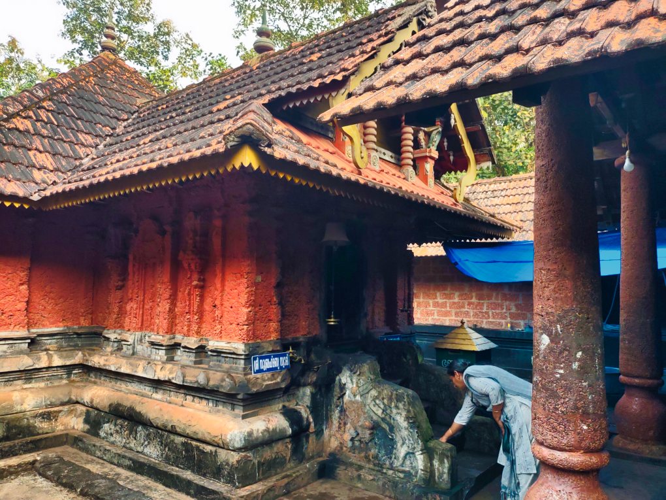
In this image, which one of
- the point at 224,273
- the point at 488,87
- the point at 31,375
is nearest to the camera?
the point at 488,87

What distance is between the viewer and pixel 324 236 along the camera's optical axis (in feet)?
19.2

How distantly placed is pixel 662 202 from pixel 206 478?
7209 mm

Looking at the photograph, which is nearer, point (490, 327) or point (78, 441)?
point (78, 441)

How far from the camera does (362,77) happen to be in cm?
568

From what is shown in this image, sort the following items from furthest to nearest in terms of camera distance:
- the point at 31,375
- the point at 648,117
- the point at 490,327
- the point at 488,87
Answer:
1. the point at 490,327
2. the point at 31,375
3. the point at 648,117
4. the point at 488,87

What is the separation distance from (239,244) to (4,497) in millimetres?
3359

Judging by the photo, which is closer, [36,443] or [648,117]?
[648,117]

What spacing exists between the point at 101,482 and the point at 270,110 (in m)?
4.27

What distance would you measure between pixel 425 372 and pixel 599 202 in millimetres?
3806

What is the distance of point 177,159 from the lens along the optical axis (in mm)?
4445

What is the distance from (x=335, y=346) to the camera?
6461 millimetres

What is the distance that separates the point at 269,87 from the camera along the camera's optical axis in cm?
600

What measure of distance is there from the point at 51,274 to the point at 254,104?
3.98 metres

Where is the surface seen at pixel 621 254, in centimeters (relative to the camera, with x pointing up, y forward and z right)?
(-5, 557, 320)

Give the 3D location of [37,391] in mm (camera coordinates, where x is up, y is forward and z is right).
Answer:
(-1775, 6309, -3702)

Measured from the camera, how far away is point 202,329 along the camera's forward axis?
552 cm

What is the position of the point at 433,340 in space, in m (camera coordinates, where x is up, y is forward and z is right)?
(-1.95, 10.84, 2.16)

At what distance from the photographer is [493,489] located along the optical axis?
16.7ft

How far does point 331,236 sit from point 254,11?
54.5 feet

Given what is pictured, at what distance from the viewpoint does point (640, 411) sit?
5.20 m

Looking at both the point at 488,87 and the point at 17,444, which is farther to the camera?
the point at 17,444

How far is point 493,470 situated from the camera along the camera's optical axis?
17.7 feet
